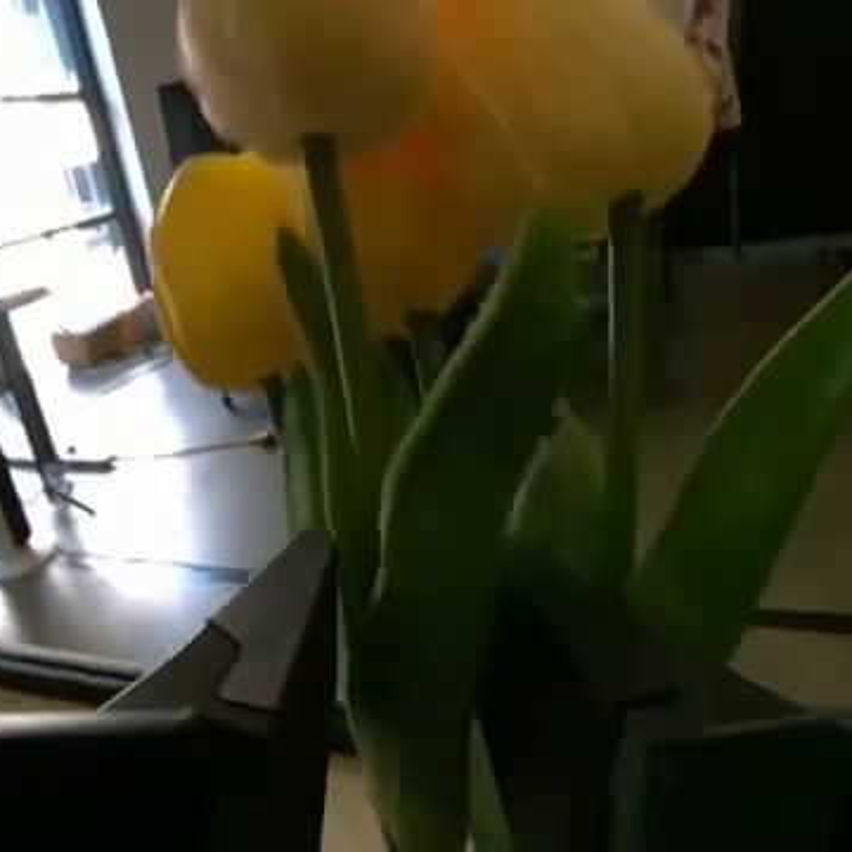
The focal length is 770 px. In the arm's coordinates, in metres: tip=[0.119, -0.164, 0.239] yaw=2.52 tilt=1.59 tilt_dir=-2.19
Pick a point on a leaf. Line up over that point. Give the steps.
Leaf: at (448, 545)
Spot straight below the gripper: (413, 557)
Offset right in the picture ≈ 0.003 m
Offset up in the picture ≈ -0.023 m
Picture right, in the arm's axes = (cos(yaw), sin(yaw)) = (cos(2.52), sin(2.52)) = (-0.813, 0.582)
Picture up, in the arm's axes = (-sin(yaw), cos(yaw)) = (-0.582, -0.813)
Move = offset right × picture right + offset up × picture up = 0.003 × (-0.813, 0.582) + (-0.023) × (-0.582, -0.813) = (0.011, 0.020) m
Target = tip + move = (0.119, -0.164) + (0.011, 0.020) = (0.130, -0.144) m
Distance to move = √(0.011² + 0.020²) = 0.023 m
Lined up before the move (within 0.02 m)? 0.023 ≥ 0.02, so no
